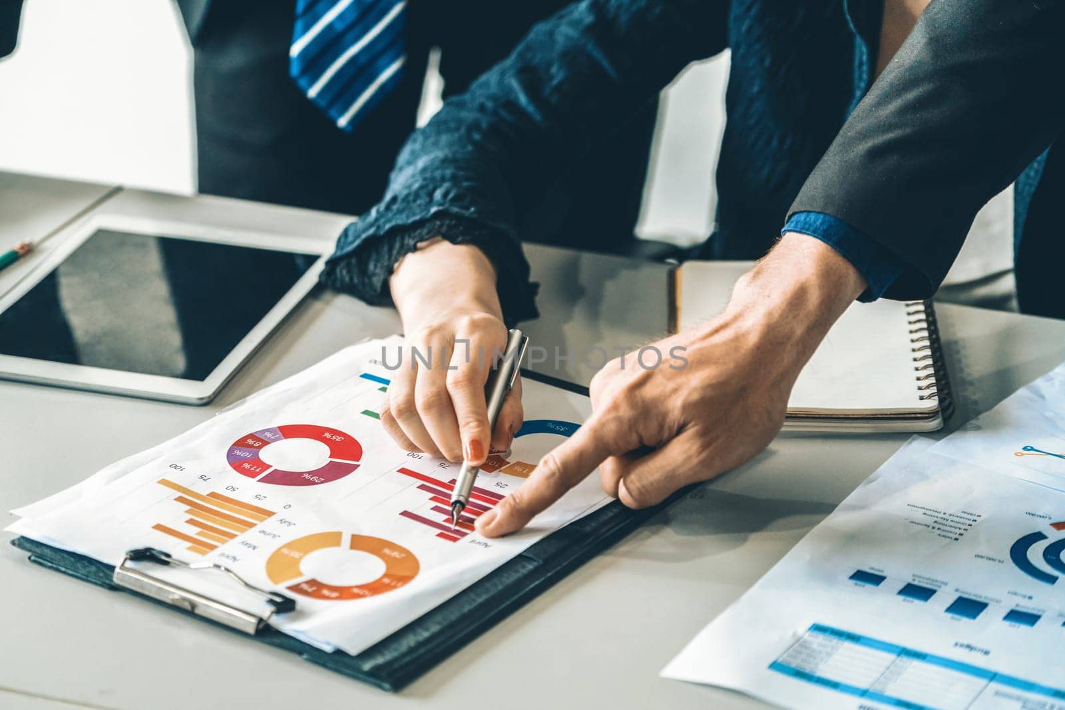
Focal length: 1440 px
### Checking: how far is the clipboard from my camera right now?
[A] 345 mm [B] 1315 mm [C] 674 mm
[C] 674 mm

### How far does the spiral notebook lie from the point of view of this shot?
[A] 445 mm [B] 895 mm
[B] 895 mm

### Which is further off, the clipboard metal clip at (197, 598) or the blue shirt cuff?
[A] the blue shirt cuff [B] the clipboard metal clip
[A] the blue shirt cuff

### distance camera the financial document at (315, 505)
[A] 747 mm [B] 2799 mm [C] 5418 mm [D] 1446 mm
[A] 747 mm

### need distance the clipboard metal clip at (197, 598) to the financial document at (315, 505)
[A] 41 mm [B] 135 mm [C] 90 mm [D] 60 mm
[C] 90 mm

